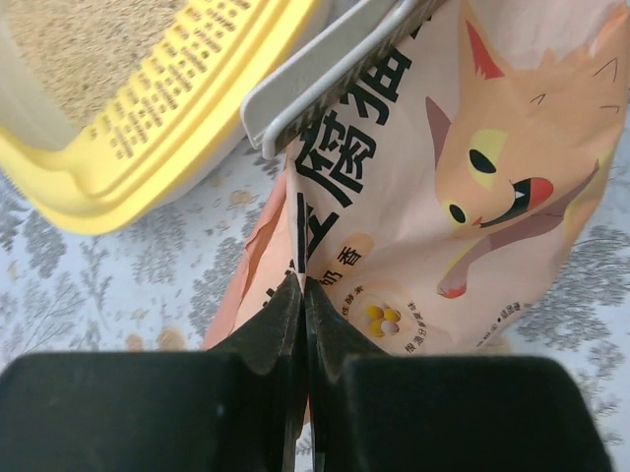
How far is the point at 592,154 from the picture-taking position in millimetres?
155

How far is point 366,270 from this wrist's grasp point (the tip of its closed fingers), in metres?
0.026

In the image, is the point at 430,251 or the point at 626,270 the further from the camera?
the point at 626,270

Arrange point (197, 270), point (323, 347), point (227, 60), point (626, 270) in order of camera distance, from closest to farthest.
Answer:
point (323, 347) < point (227, 60) < point (626, 270) < point (197, 270)

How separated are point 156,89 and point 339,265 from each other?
0.524ft

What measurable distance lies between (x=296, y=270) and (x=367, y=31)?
0.075 metres

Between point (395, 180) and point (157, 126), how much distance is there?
14.9 cm

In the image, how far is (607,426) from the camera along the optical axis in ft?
0.765

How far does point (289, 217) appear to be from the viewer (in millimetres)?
129

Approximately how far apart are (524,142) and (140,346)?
33.0cm

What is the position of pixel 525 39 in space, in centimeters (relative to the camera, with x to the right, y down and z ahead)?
(8.4, -7.7, 14.8)

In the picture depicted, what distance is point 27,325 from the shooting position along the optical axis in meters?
0.386

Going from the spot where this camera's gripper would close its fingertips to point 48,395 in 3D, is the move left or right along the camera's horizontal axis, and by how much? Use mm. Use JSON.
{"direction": "left", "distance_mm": 20}

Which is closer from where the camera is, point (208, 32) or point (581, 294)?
point (208, 32)

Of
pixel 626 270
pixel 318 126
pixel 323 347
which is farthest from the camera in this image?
pixel 626 270

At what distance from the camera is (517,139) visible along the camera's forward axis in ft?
0.504

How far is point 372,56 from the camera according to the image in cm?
11.6

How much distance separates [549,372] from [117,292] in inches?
14.62

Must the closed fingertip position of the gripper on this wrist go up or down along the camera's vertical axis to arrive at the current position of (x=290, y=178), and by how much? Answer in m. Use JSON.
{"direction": "up", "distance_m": 0.038}

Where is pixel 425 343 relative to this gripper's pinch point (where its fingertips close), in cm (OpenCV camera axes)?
(5.3, 2.7, 1.8)

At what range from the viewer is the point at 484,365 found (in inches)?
1.31

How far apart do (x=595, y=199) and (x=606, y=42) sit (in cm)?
6.3

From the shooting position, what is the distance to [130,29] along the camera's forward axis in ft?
0.971

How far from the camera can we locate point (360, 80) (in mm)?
123

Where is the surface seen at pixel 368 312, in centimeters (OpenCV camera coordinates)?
(2.6, 3.0, 16.2)

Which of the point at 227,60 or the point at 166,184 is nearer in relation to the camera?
the point at 227,60

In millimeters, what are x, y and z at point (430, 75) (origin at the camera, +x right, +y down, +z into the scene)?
(44, -58, 136)
